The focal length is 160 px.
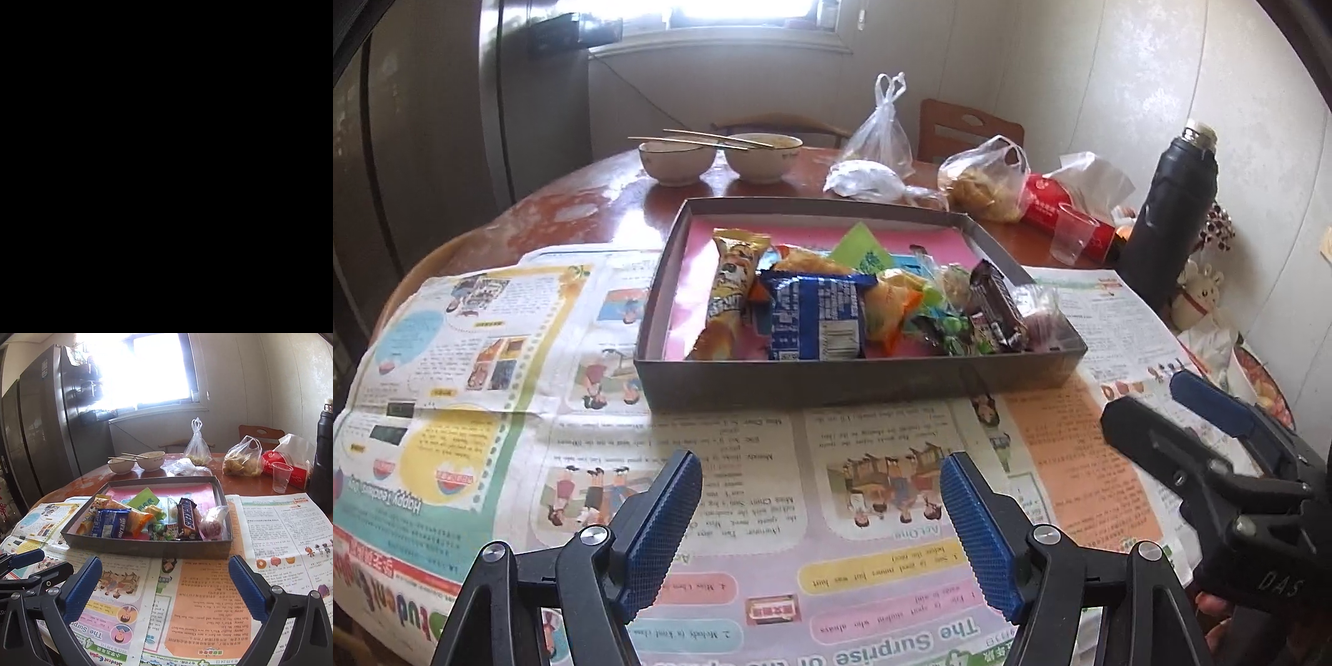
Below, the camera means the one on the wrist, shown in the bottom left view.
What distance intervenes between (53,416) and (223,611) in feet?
3.86

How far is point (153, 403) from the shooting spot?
4.235 feet

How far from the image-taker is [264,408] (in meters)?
1.05

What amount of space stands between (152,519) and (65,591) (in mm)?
208

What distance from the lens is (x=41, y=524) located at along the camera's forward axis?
344mm

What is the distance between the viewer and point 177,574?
201mm

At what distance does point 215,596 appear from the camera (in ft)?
0.53

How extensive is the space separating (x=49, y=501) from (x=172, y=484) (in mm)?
483

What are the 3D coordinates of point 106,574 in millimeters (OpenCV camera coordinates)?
(-92, 113, 209)

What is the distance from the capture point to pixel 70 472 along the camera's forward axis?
2.936 feet

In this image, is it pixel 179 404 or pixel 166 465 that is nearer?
pixel 166 465

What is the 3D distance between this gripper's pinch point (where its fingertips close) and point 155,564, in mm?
108

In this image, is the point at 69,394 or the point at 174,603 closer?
the point at 174,603

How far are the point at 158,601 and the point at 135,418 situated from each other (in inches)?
57.29

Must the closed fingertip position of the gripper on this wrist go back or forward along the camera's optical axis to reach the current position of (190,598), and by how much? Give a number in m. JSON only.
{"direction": "forward", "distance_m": 0.040}

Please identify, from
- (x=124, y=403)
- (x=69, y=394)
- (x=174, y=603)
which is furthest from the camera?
(x=124, y=403)

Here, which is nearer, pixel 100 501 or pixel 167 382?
pixel 100 501

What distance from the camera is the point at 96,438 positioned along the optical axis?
112.9 cm

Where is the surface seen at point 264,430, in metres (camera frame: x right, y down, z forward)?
(0.785, -0.575, 0.997)

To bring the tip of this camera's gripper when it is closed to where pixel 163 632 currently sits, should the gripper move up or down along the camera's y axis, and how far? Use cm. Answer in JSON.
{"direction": "down", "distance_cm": 10.1}

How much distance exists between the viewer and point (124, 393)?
4.094ft

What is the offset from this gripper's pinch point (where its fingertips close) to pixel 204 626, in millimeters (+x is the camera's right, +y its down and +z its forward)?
(42, 94, 4)

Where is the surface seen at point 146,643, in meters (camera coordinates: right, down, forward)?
(-0.022, 0.156, 0.117)

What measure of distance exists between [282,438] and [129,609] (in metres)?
0.60

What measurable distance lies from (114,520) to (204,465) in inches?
16.39

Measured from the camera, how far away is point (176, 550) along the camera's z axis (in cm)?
21.4

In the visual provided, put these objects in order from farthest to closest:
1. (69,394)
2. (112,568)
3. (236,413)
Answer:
(236,413) → (69,394) → (112,568)
